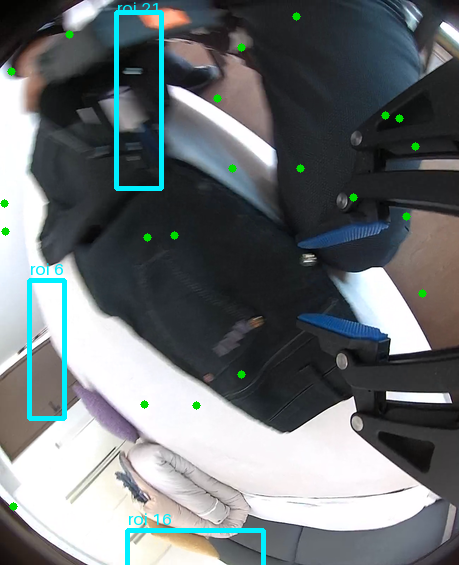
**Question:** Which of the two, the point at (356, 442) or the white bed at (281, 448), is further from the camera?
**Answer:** white bed at (281, 448)

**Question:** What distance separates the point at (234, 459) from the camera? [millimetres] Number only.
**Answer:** 479

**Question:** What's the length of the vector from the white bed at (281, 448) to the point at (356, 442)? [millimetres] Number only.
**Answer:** 161

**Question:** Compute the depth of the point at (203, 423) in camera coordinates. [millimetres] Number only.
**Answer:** 413

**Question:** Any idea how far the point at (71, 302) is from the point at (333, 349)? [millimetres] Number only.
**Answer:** 631

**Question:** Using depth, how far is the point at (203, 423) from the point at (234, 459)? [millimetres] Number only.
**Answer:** 219

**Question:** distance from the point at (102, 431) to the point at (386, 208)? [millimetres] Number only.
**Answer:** 3497

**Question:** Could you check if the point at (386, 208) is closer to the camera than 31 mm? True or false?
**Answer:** false

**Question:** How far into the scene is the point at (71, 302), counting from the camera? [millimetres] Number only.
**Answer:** 456

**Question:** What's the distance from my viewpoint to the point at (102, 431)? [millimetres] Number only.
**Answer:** 1979

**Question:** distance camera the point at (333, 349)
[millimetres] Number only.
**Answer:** 80

